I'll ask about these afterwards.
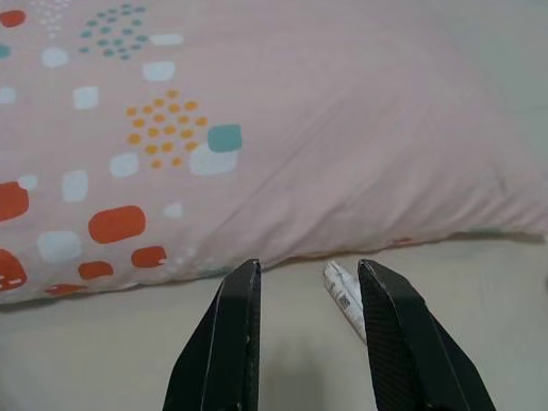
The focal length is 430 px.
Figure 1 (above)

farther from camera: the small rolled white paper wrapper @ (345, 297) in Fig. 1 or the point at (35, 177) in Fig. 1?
the small rolled white paper wrapper @ (345, 297) in Fig. 1
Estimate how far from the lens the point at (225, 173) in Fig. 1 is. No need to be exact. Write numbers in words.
twelve inches
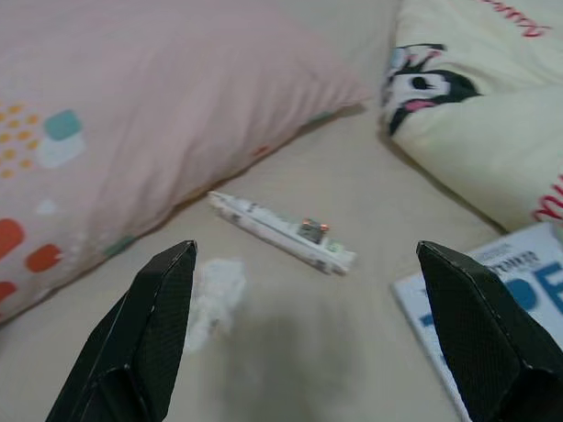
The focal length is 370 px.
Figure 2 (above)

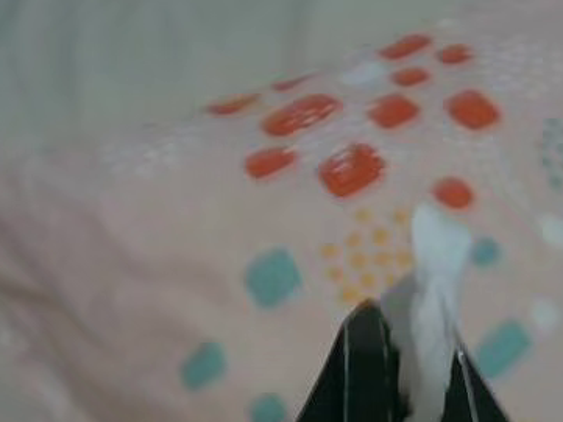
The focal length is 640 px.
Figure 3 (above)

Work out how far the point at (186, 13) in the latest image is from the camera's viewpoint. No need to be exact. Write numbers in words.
twenty-six inches
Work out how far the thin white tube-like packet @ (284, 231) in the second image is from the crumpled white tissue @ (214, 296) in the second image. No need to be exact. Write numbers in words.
three inches
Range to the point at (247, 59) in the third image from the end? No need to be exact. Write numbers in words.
thirteen inches
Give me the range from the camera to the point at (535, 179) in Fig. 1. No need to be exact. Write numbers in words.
fourteen inches
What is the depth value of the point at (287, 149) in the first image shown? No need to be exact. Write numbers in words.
thirteen inches
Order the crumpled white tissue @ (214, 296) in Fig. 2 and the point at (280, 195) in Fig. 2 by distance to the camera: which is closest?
the crumpled white tissue @ (214, 296) in Fig. 2
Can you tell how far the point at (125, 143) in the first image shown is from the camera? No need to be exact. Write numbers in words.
twelve inches
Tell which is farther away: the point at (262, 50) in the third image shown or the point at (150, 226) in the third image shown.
the point at (262, 50) in the third image shown
